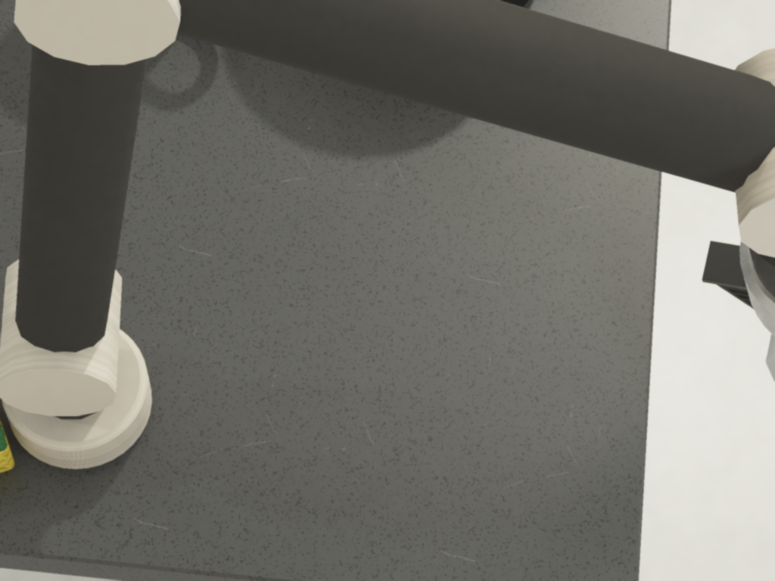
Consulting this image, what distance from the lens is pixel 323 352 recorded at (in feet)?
4.207

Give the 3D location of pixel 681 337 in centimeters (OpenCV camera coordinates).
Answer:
(29.8, 4.7, 218.6)

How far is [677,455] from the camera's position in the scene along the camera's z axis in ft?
6.985

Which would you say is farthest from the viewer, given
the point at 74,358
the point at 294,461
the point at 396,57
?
the point at 294,461

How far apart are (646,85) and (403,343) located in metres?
0.441

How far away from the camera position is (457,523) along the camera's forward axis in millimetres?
1236

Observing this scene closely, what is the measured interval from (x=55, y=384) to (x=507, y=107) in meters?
0.384

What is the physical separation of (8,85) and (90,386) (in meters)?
0.285

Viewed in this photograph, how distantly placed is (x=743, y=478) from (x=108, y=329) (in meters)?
1.090

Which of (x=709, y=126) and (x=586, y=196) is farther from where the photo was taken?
(x=586, y=196)

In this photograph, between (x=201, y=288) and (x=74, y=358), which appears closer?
(x=74, y=358)

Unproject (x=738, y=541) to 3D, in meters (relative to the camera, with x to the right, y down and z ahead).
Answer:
(0.340, 0.243, 2.090)

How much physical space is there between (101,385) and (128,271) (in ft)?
0.534

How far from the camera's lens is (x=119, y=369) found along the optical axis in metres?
1.238

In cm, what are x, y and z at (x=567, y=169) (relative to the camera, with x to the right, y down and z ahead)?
(11.2, -7.5, 133.9)

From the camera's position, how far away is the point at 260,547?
122.8 centimetres

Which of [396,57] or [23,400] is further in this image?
[23,400]

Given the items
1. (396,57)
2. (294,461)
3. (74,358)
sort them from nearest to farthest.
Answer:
1. (396,57)
2. (74,358)
3. (294,461)

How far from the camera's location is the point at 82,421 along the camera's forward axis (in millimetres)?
1223

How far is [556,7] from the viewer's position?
54.81 inches

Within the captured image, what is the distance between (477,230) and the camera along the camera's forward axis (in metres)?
1.320

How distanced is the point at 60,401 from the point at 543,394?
0.943 ft

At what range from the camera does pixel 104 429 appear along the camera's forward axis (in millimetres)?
1221
